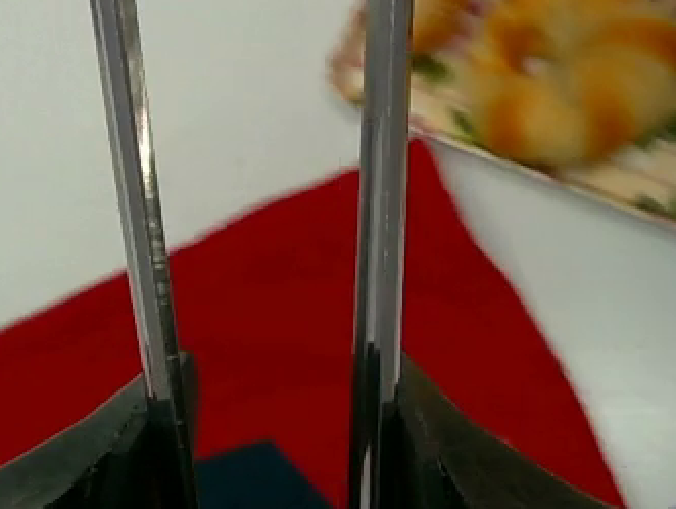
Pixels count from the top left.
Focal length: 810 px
**Question:** Estimate the distance between the camera and the twisted roll near column 574, row 72. Reply in plain English.
**Answer:** Its depth is about 40.0 cm.

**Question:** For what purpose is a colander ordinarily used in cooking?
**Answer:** Draining liquid from food

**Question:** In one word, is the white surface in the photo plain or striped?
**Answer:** Plain

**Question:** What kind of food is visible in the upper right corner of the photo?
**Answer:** Golden-brown bread or pastry

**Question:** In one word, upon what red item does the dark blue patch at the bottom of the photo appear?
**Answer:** Cloth

